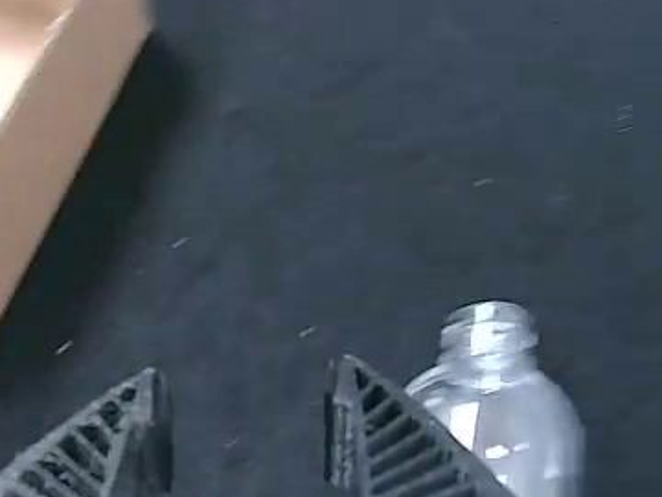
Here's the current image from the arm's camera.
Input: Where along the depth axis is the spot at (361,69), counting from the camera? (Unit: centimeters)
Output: 29.1 cm.
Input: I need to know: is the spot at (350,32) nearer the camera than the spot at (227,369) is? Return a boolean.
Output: False
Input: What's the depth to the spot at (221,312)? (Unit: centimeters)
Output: 24.0 cm.
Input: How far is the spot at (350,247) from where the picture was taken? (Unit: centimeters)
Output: 25.2 cm.
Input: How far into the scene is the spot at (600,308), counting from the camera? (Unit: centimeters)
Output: 23.9 cm.
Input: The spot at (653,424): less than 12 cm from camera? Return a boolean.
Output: False
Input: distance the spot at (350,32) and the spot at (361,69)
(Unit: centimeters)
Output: 1.8 cm.
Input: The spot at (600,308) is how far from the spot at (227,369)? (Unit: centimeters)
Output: 10.4 cm.
